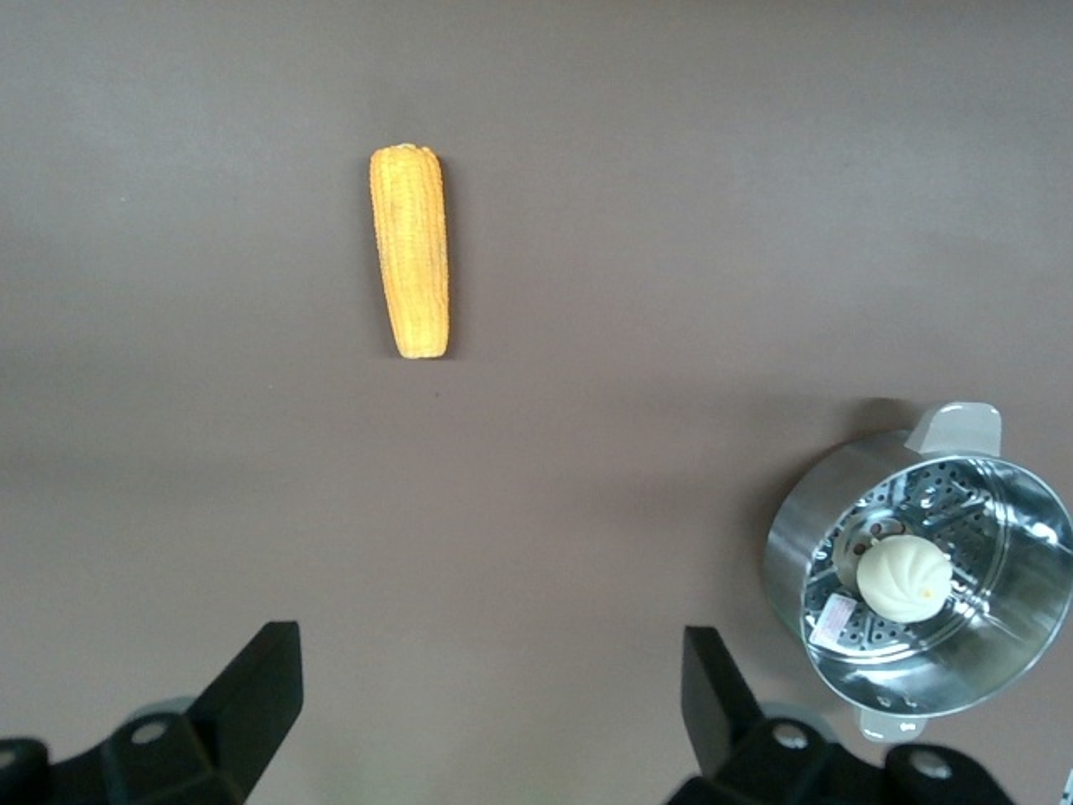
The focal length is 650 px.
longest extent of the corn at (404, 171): 6.0 inches
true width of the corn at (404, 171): 1.9 inches
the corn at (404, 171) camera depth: 17.9 inches
